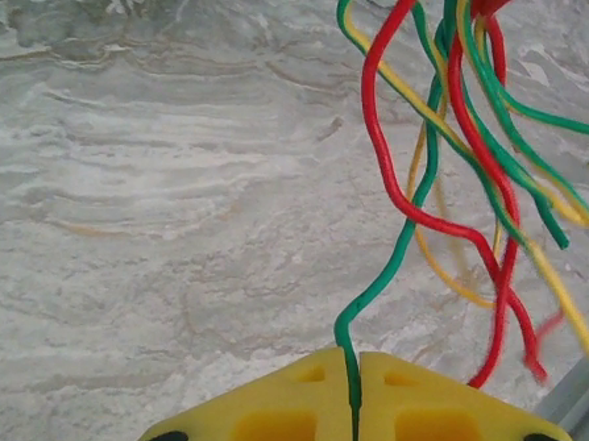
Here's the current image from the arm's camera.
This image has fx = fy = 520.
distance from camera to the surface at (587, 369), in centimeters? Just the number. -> 33
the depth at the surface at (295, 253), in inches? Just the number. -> 10
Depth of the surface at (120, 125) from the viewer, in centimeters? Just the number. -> 23
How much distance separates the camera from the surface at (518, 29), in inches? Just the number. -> 17
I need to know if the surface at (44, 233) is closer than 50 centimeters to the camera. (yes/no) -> yes
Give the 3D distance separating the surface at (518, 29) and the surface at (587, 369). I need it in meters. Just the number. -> 0.28
